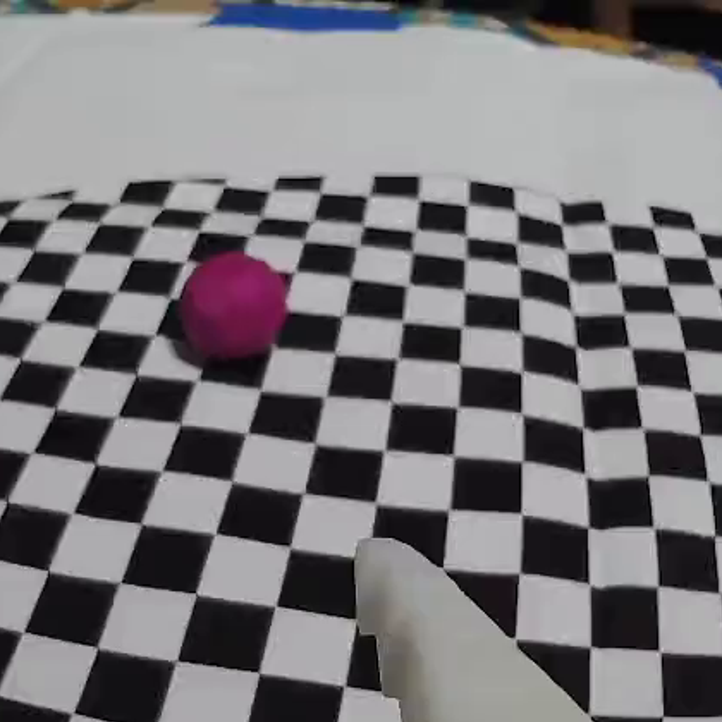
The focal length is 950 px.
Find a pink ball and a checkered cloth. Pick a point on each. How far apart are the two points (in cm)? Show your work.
Pink ball: pixel (234, 296), depth ≈ 27.9 cm
Checkered cloth: pixel (509, 379), depth ≈ 28.9 cm
Difference in the image plane ≈ 8.9 cm
Depth difference = 28.9 − 27.9 = 1.0 cm
Distance = √(difference in the image plane² + depth difference²) = √(8.9² + 1.0²) = 9.0 cm
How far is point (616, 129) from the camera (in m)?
0.426
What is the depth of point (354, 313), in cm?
31.5
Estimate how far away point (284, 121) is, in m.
0.425
